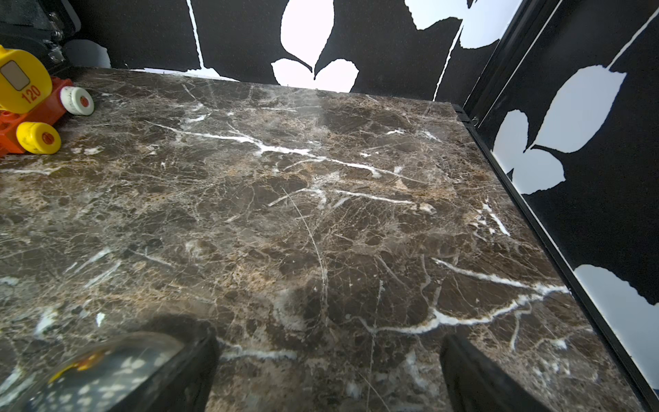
Input: What's the spatial distance between the surface at (358,144) and the surface at (566,139)? (in centimeters) Just the number.
Output: 26.8
Input: From the camera, how far is the surface at (283,118)? (in centimeters) Just the number.
Output: 30.9
Input: In this photo, does the surface at (175,25) lie less than 20 centimetres from the point the shot was taken from?
Output: No
Input: Estimate how far the surface at (238,128) lies from the surface at (170,232) in the physical scene. (in centimeters) Just the number.
Output: 14.6
